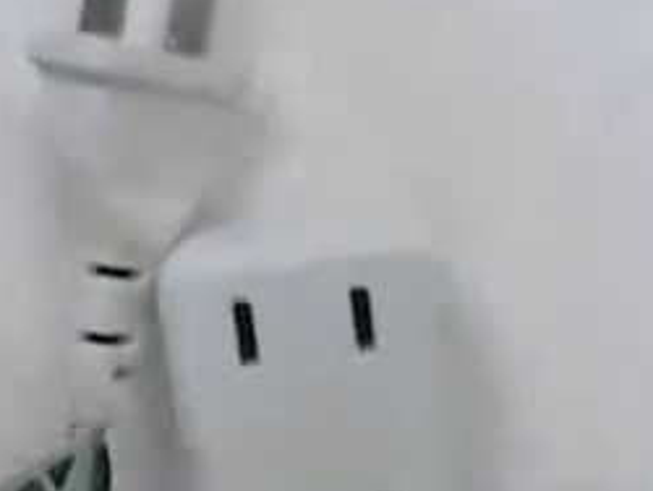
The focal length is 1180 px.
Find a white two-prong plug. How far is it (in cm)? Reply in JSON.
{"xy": [142, 116], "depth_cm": 13.8}
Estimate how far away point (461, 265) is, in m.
0.14
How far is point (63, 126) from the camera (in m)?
0.14
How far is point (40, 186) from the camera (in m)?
0.15
